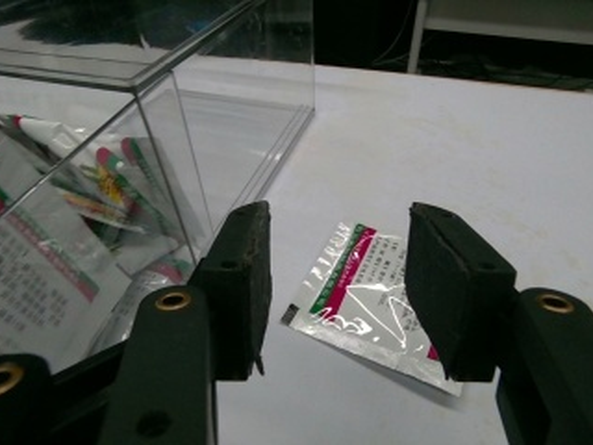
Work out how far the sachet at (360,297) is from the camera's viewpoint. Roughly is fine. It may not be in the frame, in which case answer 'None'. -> 202mm
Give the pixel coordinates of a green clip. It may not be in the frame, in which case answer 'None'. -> None
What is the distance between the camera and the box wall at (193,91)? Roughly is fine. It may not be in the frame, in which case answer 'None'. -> 166mm
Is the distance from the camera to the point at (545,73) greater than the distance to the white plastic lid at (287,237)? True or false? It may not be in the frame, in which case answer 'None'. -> None
